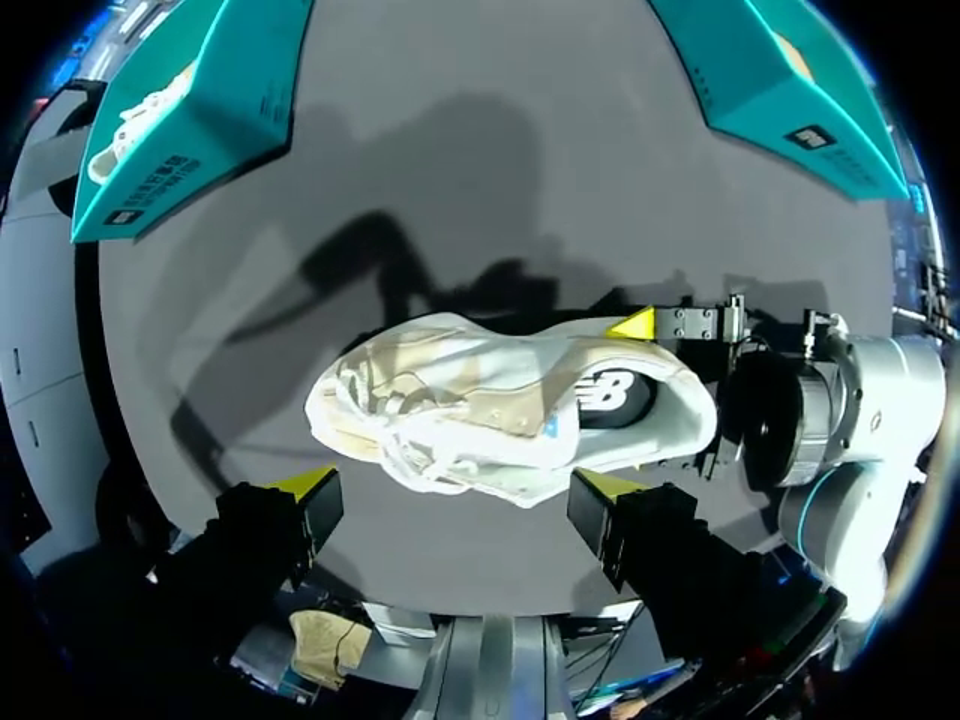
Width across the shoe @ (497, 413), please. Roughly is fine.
roughly 95 millimetres
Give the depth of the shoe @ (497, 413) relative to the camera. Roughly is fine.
roughly 163 millimetres
